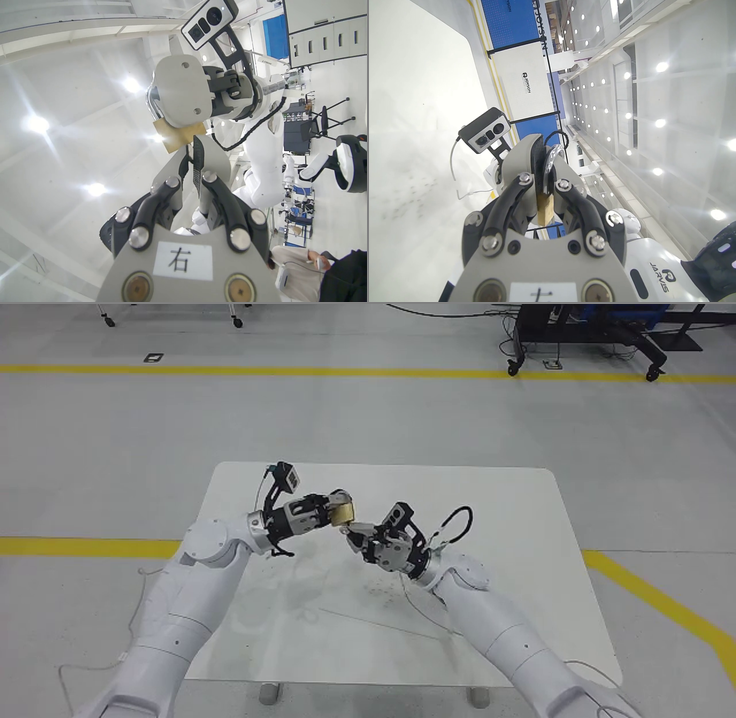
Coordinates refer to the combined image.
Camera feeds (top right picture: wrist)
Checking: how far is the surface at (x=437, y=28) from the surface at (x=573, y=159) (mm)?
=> Around 8122 mm.
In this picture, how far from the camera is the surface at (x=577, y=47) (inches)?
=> Maybe 278.7 in.
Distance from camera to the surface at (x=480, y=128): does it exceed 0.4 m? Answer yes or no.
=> no
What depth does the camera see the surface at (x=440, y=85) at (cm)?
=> Roughly 35.3 cm.
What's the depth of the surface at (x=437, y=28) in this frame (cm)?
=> 35.2 cm, roughly.
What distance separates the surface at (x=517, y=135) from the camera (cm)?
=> It's about 340.5 cm away.
